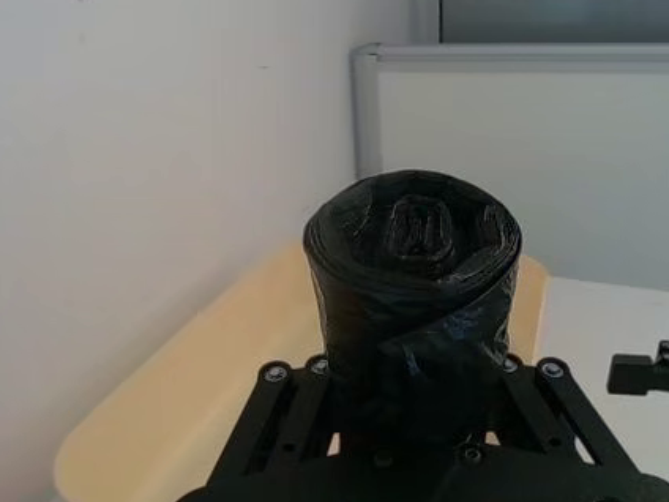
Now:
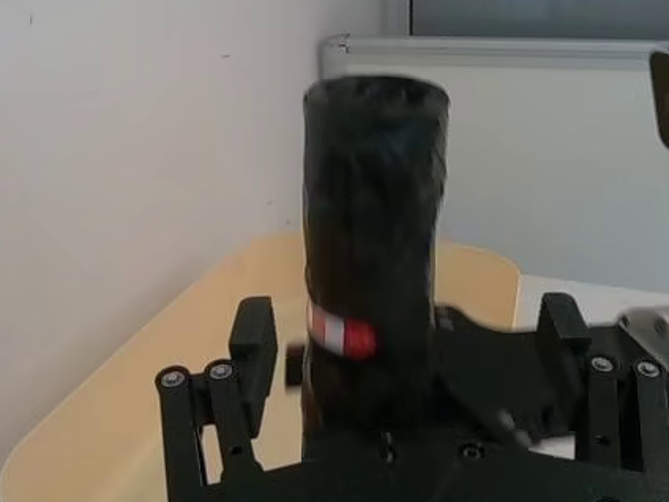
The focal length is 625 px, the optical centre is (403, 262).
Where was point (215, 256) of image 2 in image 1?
[252, 259]
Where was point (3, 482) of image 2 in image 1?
[59, 467]
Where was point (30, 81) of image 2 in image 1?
[82, 95]
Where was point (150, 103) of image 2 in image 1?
[191, 113]
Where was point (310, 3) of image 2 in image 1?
[342, 13]
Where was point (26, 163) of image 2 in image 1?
[77, 171]
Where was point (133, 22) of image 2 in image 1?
[175, 37]
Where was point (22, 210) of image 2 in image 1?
[74, 215]
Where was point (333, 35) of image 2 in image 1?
[364, 44]
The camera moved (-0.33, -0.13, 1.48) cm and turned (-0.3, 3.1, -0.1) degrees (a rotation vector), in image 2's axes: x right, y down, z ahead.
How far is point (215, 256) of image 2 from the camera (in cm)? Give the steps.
In image 1: (252, 259)
Lens distortion: small
Corrected for the turn = (252, 259) rotated by (0.3, -3.1, 0.1) degrees = (216, 255)
Parallax in x = 216 − 215 = 1 px, too small to triangulate
Depth ≈ 59.6 cm
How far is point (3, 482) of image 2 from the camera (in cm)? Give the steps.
In image 1: (59, 467)
Lens distortion: small
Corrected for the turn = (59, 467) rotated by (0.3, -3.1, 0.1) degrees = (14, 469)
Parallax in y = 469 − 482 = -13 px
Pixels from centre = 469 − 262 = 207 px
Depth = (focal length × move down − pixels from centre × move ahead) ÷ parallax = (625 × (-0.13) − 207 × 1.48) ÷ (-13) = (-81.25 − 306.36) ÷ (-13) = -387.61 ÷ (-13) = 29.8 cm
